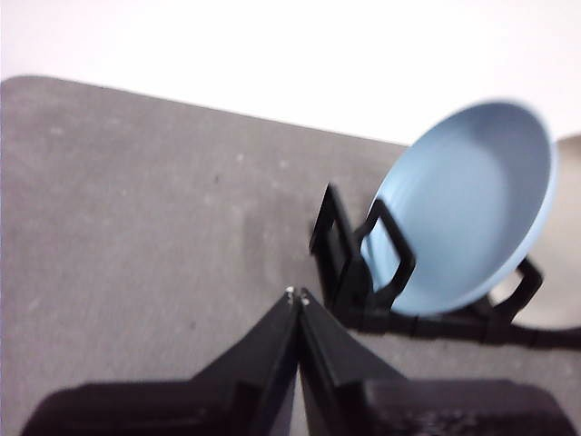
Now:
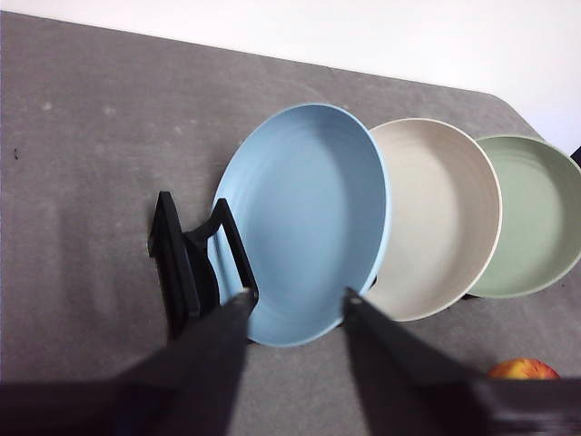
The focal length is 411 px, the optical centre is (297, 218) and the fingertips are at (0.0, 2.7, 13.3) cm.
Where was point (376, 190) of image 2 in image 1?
[540, 168]
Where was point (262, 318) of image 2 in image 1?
[410, 295]
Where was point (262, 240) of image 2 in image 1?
[416, 237]
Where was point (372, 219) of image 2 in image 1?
[533, 196]
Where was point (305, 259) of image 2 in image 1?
[462, 243]
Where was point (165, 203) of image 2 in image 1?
[334, 193]
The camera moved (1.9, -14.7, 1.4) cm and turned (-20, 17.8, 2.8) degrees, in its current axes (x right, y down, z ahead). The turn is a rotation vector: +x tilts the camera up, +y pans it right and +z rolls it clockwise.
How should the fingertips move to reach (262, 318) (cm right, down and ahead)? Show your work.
In image 1: (410, 295)
Lens distortion: small
Without the rotation = (410, 295) rotated by (20, -17.8, -2.8) degrees = (278, 146)
Shift in y = 146 - 318 = -172 px
Pixels from centre = 146 - 218 = -72 px
Depth = (focal length · move down - pixels from centre · move ahead) / shift = (411 · (-14.7) - (-72) · 1.4) / (-172) = (-6041.7 - (-100.8)) / (-172) = -5940.9 / (-172) = 34.5 cm
Right of the camera = (x - centre x) · depth / focal length = (262 - 297) · 34.5 / 411 = -2.9 cm
Down from the camera = (y - centre y) · depth / focal length = (318 - 218) · 34.5 / 411 = 8.4 cm
Offset = (right, down, depth) - fingertips = (-2.9, 8.4, 34.5) - (0.0, 2.7, 13.3) = (-2.9, 5.7, 21.2) cm
Between the fingers? no
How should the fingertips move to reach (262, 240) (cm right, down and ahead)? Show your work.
In image 1: (416, 237)
Lens distortion: small
Without the rotation = (416, 237) rotated by (20, -17.8, -2.8) degrees = (284, 88)
Shift in y = 88 - 240 = -152 px
Pixels from centre = 88 - 218 = -130 px
Depth = (focal length · move down - pixels from centre · move ahead) / shift = (411 · (-14.7) - (-130) · 1.4) / (-152) = (-6041.7 - (-182)) / (-152) = -5859.7 / (-152) = 38.6 cm
Right of the camera = (x - centre x) · depth / focal length = (262 - 297) · 38.6 / 411 = -3.3 cm
Down from the camera = (y - centre y) · depth / focal length = (240 - 218) · 38.6 / 411 = 2.1 cm
Offset = (right, down, depth) - fingertips = (-3.3, 2.1, 38.6) - (0.0, 2.7, 13.3) = (-3.3, -0.6, 25.3) cm
Between the fingers? no
